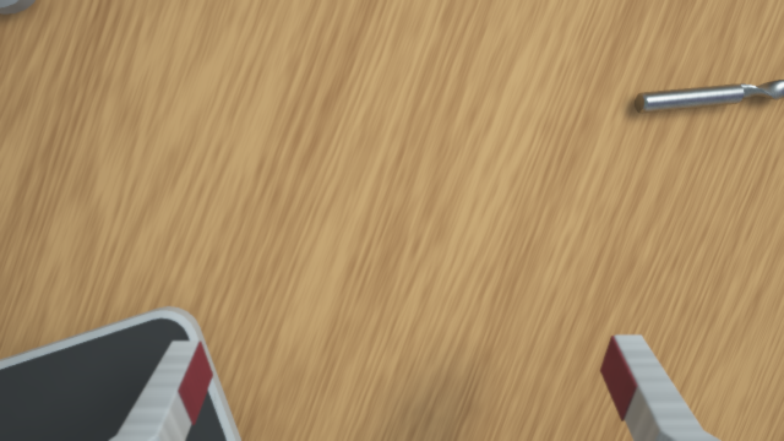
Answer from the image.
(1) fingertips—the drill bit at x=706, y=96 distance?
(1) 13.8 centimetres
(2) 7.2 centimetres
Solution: 1
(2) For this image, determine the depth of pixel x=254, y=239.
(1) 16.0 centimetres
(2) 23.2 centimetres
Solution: 1
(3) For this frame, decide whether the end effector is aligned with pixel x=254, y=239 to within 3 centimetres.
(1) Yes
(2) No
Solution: 2
